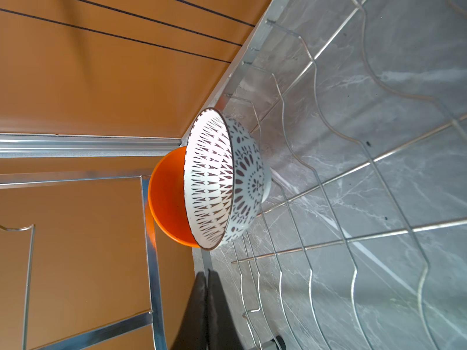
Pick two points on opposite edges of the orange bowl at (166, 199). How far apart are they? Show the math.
Physical size ≈ 9.7 cm
Opposite edges: (164, 156), (175, 241)
Size in the image = √((175 − 164)² + (241 − 156)²) = 86 px
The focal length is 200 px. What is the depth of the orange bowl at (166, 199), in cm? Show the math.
Distance from the camera = focal length × physical size ÷ size in the image = 200 × 9.7 ÷ 86 = 22.6 cm
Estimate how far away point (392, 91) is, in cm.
13.7
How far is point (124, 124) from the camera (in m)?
0.517
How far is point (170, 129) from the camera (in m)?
0.579
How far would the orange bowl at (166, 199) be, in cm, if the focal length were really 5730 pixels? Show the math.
Distance from the camera = focal length × physical size ÷ size in the image = 5730 × 9.7 ÷ 86 = 646.3 cm
